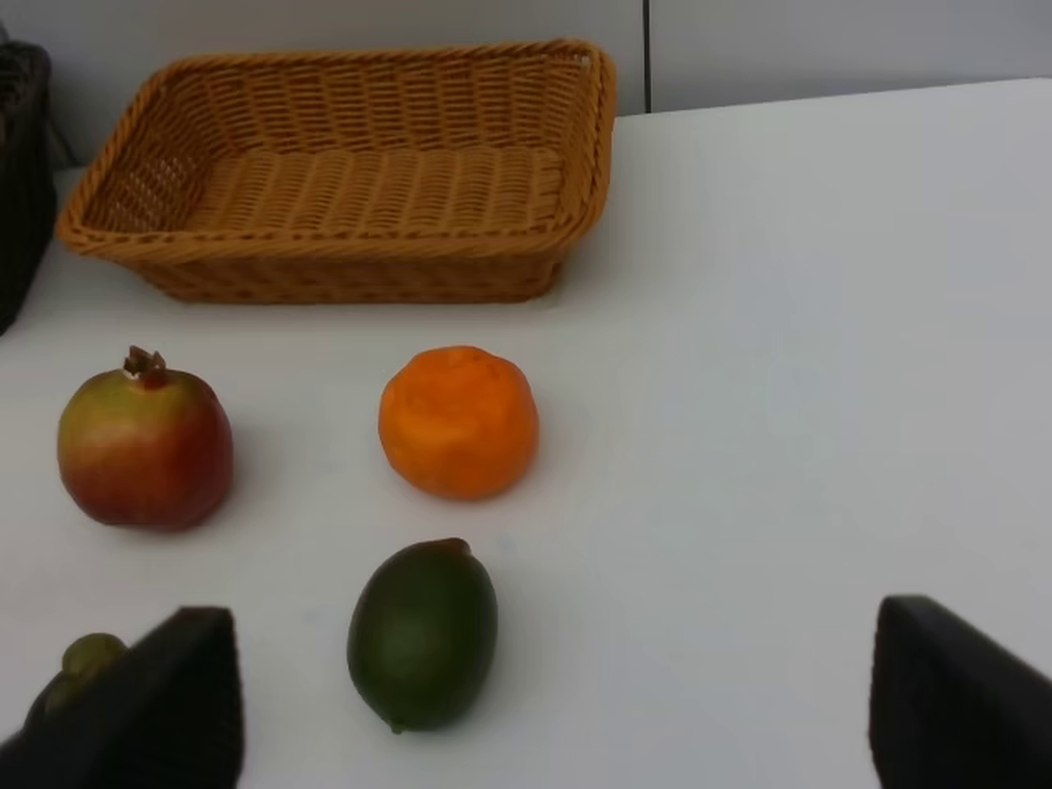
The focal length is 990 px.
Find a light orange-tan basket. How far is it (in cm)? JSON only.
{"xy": [327, 272], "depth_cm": 53.2}
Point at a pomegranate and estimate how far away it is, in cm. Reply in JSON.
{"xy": [145, 446], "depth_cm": 42.4}
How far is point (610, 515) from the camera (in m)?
0.45
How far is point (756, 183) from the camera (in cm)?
60.5
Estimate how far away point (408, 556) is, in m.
0.39
